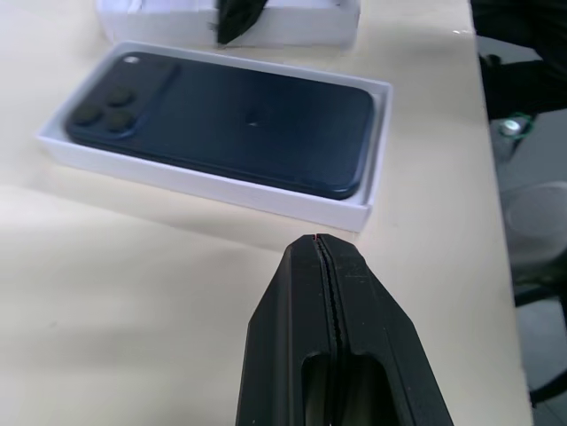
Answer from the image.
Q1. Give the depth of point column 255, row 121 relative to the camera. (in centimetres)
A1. Roughly 17.4 centimetres from the viewpoint.

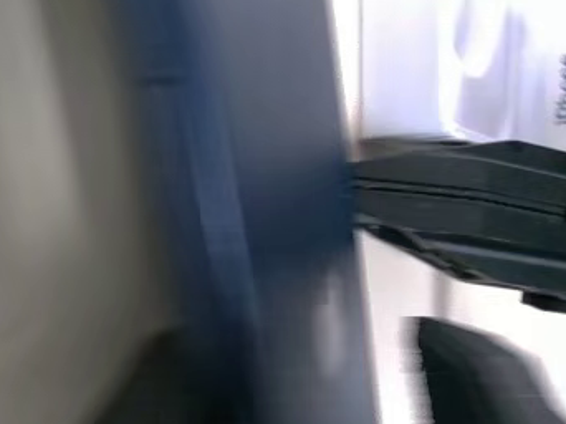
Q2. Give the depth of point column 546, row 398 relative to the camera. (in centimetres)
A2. Roughly 7.3 centimetres from the viewpoint.

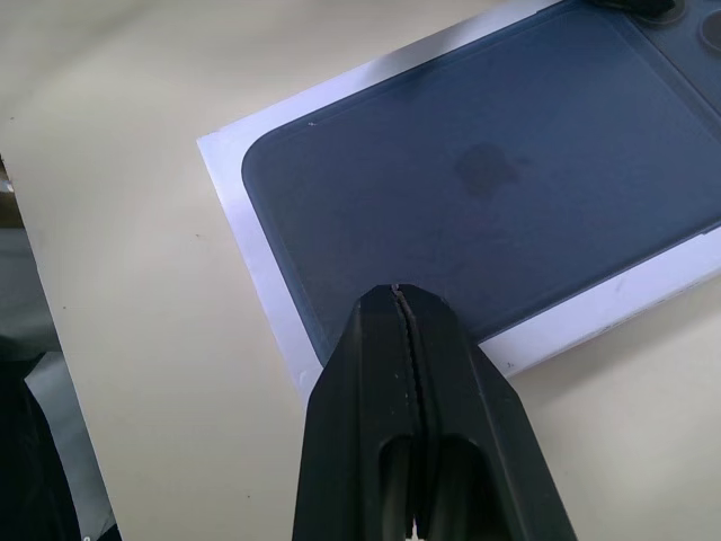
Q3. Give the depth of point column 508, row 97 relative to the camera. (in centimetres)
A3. Roughly 11.1 centimetres from the viewpoint.

